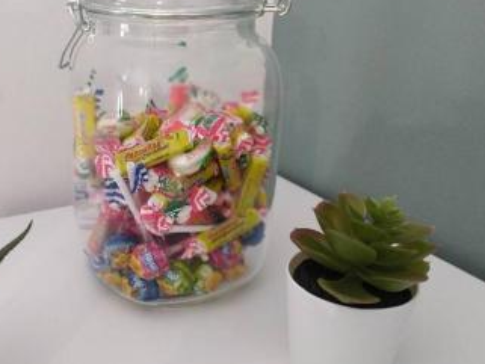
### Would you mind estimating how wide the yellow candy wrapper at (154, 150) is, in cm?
1.3 centimetres

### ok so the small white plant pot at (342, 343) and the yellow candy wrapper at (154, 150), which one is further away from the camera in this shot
the yellow candy wrapper

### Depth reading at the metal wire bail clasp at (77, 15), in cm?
47.2 centimetres

